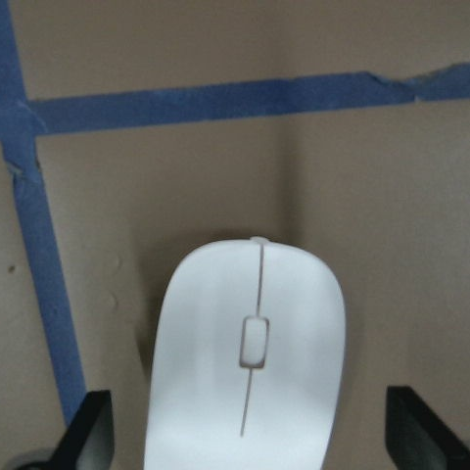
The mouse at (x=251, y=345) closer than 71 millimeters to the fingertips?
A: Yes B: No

A

